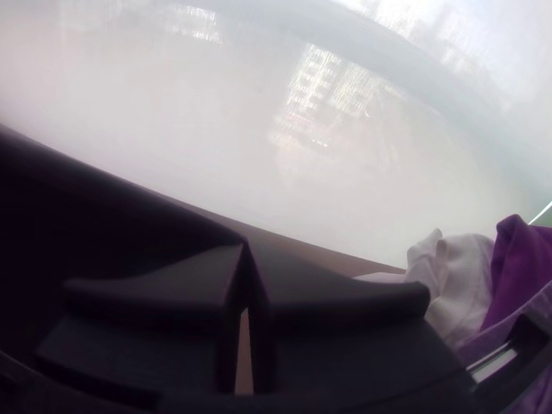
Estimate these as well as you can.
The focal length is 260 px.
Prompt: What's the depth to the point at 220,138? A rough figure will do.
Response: 31 centimeters, roughly.

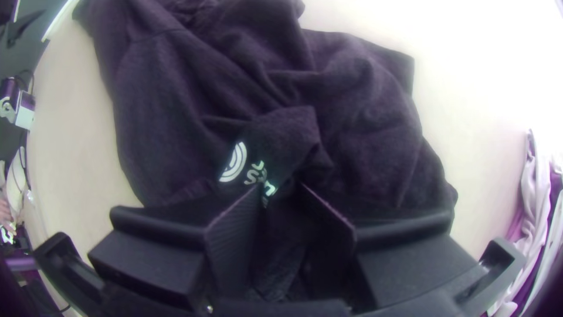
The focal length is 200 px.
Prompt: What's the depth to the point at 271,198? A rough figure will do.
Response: 10 centimeters, roughly.

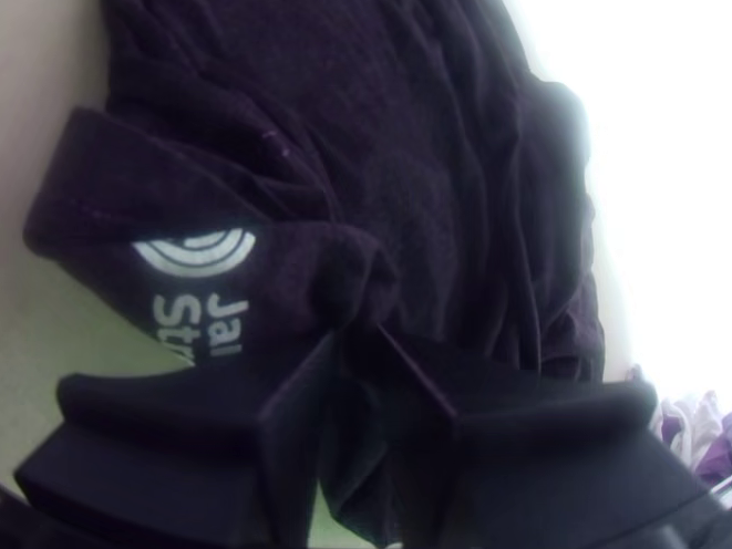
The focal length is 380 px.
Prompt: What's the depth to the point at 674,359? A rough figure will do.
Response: 46 centimeters, roughly.

